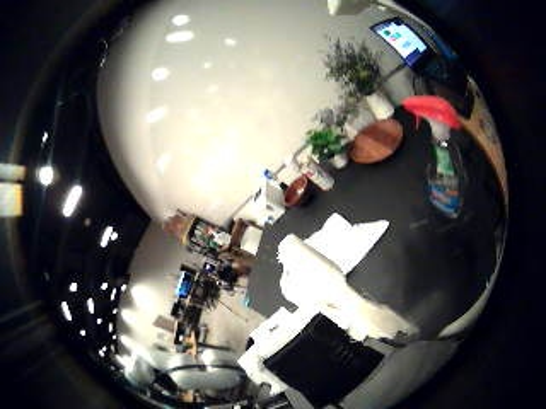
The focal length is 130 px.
From where the picture was taken, the point at (188, 132) is about 90cm away.
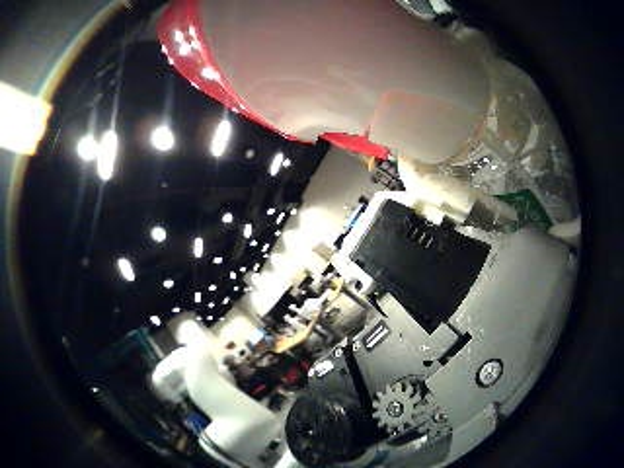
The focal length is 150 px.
From where the picture was taken, the point at (188, 240) is about 311cm away.
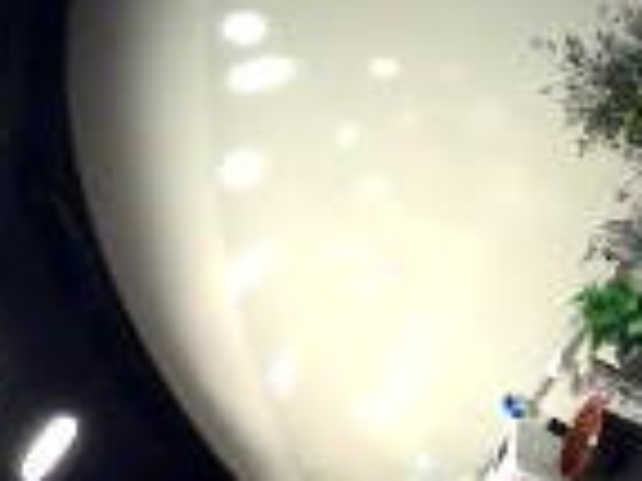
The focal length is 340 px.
From where the picture was taken, the point at (558, 429) is about 56cm away.
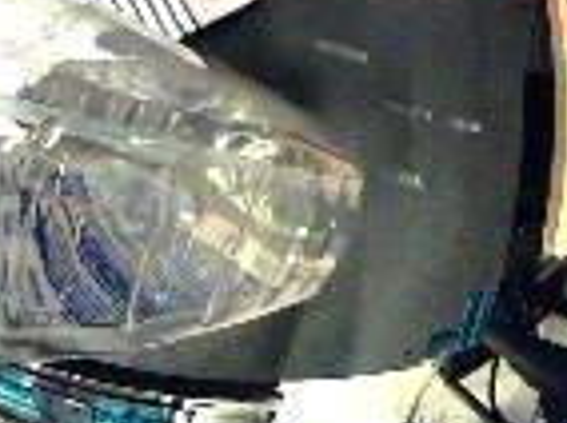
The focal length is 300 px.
From where the picture was taken, the point at (429, 53) is about 25cm away.
